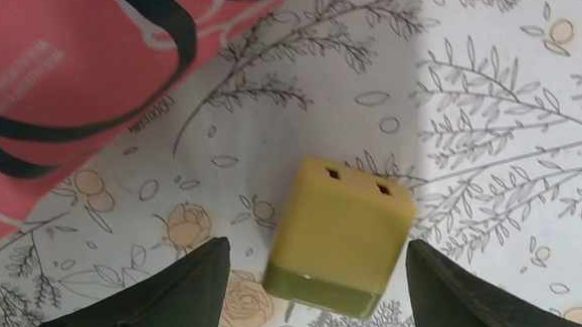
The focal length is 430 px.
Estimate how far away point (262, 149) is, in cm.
15.2
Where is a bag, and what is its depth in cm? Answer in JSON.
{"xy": [17, 56], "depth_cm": 7.7}
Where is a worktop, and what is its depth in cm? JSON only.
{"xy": [551, 96], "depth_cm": 14.7}
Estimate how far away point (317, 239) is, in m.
0.136
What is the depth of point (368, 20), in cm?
13.6
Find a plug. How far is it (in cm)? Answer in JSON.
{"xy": [340, 236], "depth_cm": 13.6}
